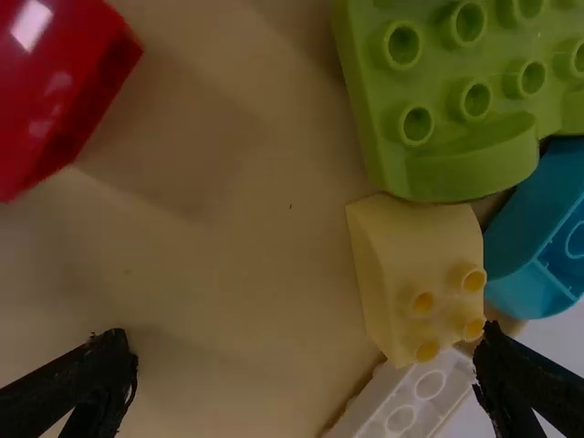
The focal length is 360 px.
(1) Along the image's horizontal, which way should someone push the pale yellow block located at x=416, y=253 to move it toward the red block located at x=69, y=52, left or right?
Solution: Left
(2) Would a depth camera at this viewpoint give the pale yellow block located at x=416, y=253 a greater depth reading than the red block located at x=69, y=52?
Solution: Yes
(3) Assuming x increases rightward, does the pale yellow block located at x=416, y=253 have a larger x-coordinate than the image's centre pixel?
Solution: Yes
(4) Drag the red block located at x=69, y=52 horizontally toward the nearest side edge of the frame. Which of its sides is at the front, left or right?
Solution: Left
